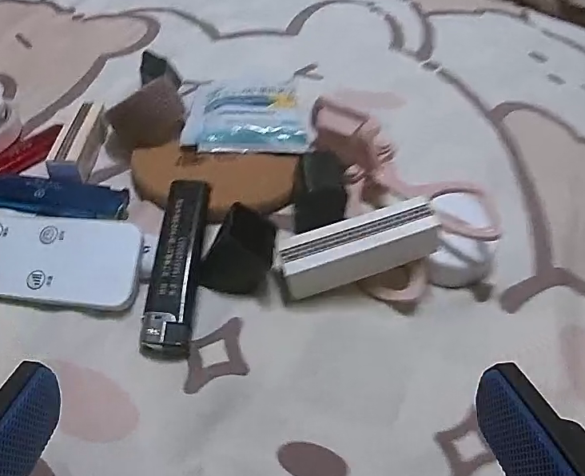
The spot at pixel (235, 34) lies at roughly 15 inches from the camera.
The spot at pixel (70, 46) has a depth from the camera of 14 inches.
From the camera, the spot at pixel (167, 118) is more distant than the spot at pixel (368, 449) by 4 inches.
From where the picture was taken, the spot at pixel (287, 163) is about 10 inches away.
